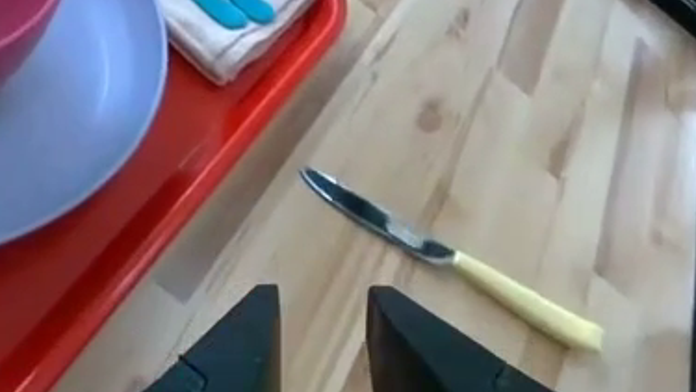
From the camera's viewpoint, is pixel (505, 248) closer in than pixel (173, 251)? Yes or no?
Answer: no
From the camera's viewpoint, is pixel (173, 45) closer in than pixel (110, 344)? Yes or no?
Answer: no
From the camera's viewpoint, is pixel (399, 192) closer in than pixel (641, 164)? Yes or no?
Answer: yes
Is pixel (130, 104) less than 4 inches away from where the picture was taken? Yes or no?
Answer: no
Next, the distance between pixel (641, 164) and pixel (505, 248). I need it in inches. Round it.
Answer: 8 inches
